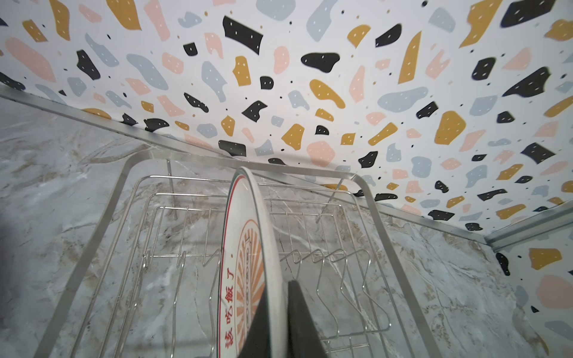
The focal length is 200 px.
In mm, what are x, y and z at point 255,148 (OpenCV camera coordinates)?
(-53, -55, 405)

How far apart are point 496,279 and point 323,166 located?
424mm

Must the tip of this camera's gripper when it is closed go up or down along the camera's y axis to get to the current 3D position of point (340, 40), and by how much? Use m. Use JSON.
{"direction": "up", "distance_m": 0.216}

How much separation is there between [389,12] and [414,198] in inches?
14.07

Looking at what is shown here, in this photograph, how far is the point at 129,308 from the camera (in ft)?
0.75

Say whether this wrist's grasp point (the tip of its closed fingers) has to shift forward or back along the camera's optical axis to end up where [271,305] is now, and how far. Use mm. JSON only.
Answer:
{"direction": "back", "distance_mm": 28}

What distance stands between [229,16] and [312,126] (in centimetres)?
18.9

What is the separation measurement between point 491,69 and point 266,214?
359mm

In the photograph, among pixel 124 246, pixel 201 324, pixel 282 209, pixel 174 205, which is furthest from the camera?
pixel 282 209

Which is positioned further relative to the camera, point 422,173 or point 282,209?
point 422,173

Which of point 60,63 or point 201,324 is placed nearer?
point 201,324

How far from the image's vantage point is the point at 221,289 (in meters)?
0.20

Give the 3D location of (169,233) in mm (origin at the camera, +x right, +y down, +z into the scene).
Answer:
(-160, 75, 286)

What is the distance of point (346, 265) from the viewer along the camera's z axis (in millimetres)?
336

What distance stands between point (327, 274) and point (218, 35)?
36.3 cm

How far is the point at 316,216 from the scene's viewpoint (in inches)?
14.81

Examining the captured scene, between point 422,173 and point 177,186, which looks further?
point 422,173

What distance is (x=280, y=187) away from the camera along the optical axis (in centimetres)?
39.5

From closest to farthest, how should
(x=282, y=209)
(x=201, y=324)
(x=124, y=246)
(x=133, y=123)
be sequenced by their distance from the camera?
(x=201, y=324)
(x=124, y=246)
(x=282, y=209)
(x=133, y=123)

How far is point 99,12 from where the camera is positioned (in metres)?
0.26

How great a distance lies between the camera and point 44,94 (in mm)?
365

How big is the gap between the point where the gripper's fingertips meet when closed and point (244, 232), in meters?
0.08

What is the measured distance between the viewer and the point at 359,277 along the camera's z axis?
33.1cm

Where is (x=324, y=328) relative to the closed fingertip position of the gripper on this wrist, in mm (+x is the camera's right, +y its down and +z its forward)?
(59, 143, 179)

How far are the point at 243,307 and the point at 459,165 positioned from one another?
43.6 cm

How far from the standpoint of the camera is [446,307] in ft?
1.13

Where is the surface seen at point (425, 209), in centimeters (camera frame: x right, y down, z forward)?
(33.7, 7.1, 47.1)
